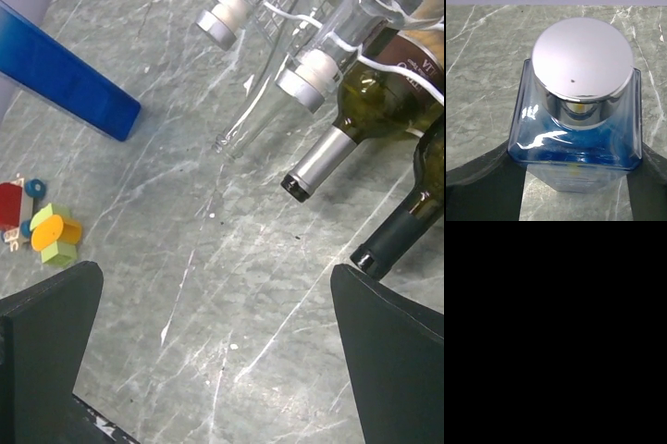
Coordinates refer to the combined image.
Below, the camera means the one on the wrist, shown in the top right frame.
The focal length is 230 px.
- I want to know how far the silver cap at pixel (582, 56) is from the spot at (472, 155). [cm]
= 34.4
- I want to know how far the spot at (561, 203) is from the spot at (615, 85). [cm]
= 30.8
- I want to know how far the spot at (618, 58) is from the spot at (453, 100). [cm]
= 39.5
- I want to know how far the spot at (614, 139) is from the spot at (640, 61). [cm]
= 37.6
